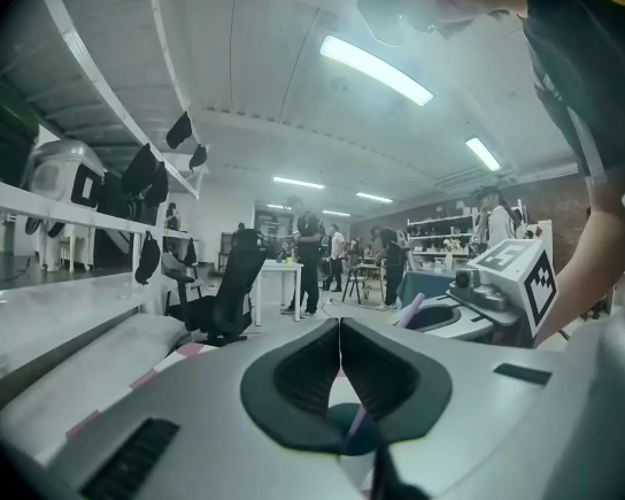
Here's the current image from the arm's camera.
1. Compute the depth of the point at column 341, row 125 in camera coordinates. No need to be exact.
That's 232 cm.
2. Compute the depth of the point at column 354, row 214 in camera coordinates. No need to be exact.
That's 492 cm.
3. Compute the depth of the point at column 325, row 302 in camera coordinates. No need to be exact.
That's 311 cm.
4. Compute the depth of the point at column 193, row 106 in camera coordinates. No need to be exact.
That's 183 cm.
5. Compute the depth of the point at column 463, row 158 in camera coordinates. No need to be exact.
That's 235 cm.
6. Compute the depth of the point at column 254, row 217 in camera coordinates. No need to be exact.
That's 453 cm.
